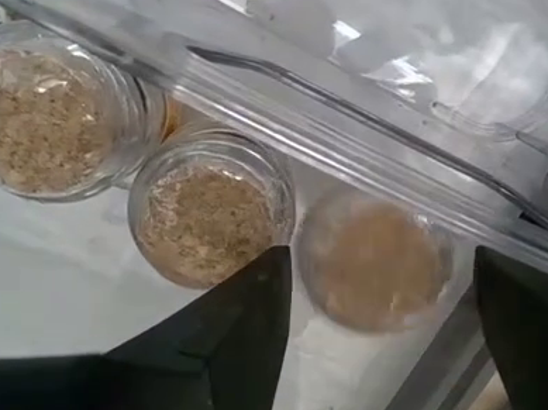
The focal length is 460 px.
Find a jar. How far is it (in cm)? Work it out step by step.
Position in the image: (57, 120)
Edge pixels: (8, 189), (84, 51)
Apparent span = √((84 − 8)² + (189 − 51)²) = 158 px
True span ≈ 3.3 cm
Depth = focal length × true span / apparent span = 460 × 3.3 / 158 = 9.6 cm
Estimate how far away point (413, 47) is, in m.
0.16
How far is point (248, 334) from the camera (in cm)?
7.2
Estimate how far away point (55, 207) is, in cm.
16.3
